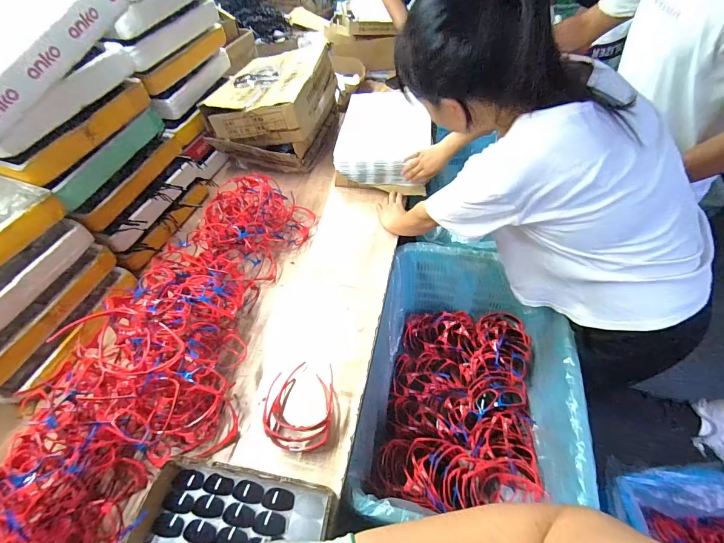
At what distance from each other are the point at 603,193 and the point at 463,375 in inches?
26.19

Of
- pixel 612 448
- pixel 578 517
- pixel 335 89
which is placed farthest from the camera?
pixel 335 89

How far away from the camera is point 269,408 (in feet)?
2.320

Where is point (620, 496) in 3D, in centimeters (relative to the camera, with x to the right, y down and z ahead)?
(68.1, 59.0, 93.2)

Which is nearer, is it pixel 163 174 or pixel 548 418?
pixel 548 418

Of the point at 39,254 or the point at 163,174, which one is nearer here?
the point at 39,254

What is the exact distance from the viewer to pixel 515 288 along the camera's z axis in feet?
2.910

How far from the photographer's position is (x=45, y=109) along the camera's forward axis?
0.727 metres

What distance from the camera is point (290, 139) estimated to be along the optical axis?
1.121m

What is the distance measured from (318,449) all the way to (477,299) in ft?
2.287

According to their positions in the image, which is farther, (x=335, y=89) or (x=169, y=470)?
(x=335, y=89)

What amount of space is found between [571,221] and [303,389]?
598 millimetres

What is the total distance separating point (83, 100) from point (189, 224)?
413 millimetres

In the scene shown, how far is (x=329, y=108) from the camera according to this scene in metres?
1.342

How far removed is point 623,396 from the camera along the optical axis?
95.2 cm

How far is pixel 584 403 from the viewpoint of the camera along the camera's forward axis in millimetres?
732

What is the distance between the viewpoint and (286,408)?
732mm

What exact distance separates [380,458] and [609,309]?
0.599 metres

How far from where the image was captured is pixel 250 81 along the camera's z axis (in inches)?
46.66

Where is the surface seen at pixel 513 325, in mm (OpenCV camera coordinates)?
(474, 167, 1107)

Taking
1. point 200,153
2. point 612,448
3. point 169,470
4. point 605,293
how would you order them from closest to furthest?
1. point 169,470
2. point 605,293
3. point 612,448
4. point 200,153

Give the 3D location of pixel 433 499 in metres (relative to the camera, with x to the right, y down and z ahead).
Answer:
(0.154, 0.489, 0.761)

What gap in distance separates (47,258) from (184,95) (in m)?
0.632
